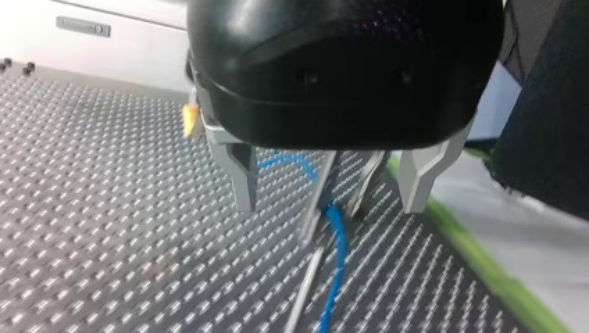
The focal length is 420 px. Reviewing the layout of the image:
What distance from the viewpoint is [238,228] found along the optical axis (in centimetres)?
40.1

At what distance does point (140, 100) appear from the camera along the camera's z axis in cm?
62.7

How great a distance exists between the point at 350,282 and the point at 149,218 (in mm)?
186

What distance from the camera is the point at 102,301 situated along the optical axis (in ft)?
0.91

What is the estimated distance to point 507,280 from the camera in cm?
45.3

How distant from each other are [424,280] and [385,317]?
0.08 m

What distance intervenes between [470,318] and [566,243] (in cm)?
31.7

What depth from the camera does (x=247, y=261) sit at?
356mm

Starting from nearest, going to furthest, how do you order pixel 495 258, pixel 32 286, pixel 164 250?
1. pixel 32 286
2. pixel 164 250
3. pixel 495 258

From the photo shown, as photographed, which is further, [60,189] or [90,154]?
[90,154]

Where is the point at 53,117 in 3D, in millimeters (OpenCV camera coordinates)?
(-288, -73, 497)

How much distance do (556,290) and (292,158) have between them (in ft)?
1.14

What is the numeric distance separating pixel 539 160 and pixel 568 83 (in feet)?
0.45

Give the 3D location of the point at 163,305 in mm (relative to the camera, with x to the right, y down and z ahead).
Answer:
(-93, 86, 289)

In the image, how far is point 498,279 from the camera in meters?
0.45

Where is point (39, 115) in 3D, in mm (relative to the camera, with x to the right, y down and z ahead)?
(-300, -74, 490)

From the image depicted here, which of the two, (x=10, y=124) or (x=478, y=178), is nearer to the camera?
(x=10, y=124)

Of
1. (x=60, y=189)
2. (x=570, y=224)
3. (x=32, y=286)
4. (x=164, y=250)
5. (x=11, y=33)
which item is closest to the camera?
(x=32, y=286)

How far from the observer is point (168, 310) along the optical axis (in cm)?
28.9

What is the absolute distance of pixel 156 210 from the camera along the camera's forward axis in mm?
386

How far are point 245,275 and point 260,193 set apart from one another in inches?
5.59

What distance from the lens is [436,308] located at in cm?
37.3
